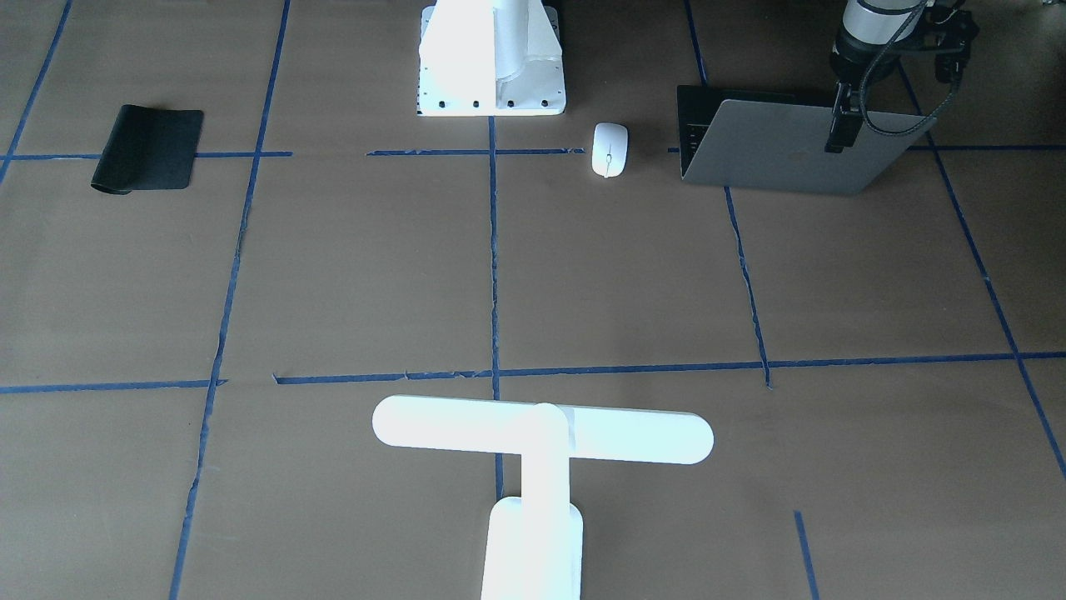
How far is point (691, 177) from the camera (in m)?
0.970
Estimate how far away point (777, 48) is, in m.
1.129
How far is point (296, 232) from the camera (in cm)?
91.8
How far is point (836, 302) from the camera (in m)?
0.911
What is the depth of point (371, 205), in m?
0.943
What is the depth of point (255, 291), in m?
0.876
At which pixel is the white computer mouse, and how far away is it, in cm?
(609, 158), 97.2 cm
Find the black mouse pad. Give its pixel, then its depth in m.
(176, 132), 0.982 m
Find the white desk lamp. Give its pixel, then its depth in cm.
(535, 540), 42.5 cm
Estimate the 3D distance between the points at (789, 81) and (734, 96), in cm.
12.5
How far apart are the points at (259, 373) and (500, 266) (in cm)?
38.5
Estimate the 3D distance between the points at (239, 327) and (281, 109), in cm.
41.4
